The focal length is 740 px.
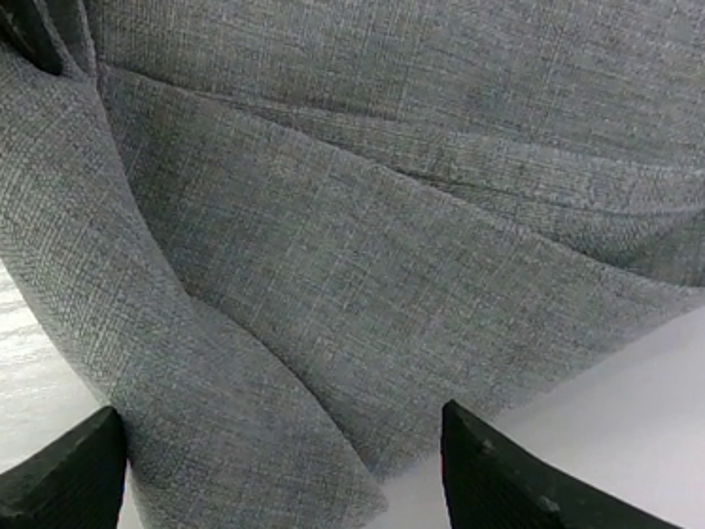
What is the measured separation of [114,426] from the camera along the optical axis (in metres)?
0.133

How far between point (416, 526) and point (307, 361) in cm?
5.8

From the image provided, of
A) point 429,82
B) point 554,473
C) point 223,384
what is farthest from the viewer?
point 429,82

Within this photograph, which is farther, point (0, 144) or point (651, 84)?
point (651, 84)

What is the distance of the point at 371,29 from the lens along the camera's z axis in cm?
16.9

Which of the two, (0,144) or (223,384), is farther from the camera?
(223,384)

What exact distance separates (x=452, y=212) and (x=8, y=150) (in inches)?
3.73

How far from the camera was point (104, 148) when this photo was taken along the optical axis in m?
0.140

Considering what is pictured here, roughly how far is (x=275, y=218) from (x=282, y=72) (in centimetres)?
3.2

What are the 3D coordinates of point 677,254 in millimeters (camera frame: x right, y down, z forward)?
(79, -2, 188)

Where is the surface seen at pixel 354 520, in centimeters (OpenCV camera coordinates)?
(0.0, 6.0, 16.9)

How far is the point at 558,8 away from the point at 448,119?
35mm

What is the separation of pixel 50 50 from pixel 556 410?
14.8 centimetres

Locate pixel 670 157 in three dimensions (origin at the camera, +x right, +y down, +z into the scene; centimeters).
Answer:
(7.6, -2.5, 18.7)

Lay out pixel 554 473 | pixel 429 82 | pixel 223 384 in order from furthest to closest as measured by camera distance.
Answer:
pixel 429 82, pixel 223 384, pixel 554 473

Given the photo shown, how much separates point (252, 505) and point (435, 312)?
61 mm

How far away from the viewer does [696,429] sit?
206 millimetres

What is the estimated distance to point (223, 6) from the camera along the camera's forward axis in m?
0.162

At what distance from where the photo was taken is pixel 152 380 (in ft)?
0.457

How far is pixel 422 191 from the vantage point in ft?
0.564

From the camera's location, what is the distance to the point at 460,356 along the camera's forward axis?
0.582ft

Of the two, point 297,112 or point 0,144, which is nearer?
point 0,144

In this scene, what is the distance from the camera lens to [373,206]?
17.2 centimetres
